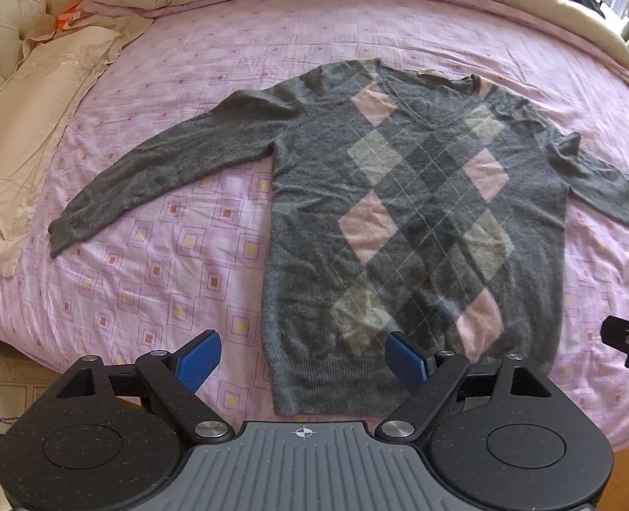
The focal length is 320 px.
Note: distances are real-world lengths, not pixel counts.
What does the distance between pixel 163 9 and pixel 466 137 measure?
0.868 m

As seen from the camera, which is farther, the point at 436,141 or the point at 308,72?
the point at 308,72

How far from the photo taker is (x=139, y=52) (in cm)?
57.9

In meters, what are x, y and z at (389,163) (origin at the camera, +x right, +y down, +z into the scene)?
(0.099, -0.121, 0.395)

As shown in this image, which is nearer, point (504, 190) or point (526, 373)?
point (526, 373)

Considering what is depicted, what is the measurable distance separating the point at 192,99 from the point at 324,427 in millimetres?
562

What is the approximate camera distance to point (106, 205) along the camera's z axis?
16.39 inches

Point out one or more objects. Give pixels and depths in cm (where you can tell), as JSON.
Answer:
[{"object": "pink patterned bedsheet", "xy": [146, 269], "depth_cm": 38.1}, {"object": "grey argyle sweater", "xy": [413, 217], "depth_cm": 36.8}, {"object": "cream pillow", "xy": [23, 141]}]

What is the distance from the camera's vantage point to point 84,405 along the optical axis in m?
0.057

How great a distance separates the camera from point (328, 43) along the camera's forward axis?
19.72 inches

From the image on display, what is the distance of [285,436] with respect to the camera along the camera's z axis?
60 mm

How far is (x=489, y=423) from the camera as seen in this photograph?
5.8 cm

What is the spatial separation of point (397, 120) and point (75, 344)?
0.583 m

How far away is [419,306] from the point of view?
1.112ft

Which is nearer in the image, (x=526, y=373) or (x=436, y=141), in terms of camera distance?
(x=526, y=373)

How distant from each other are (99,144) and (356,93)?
473mm

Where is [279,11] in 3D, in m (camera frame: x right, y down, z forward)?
(-0.075, -0.569, 0.570)

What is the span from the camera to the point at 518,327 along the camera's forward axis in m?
0.319
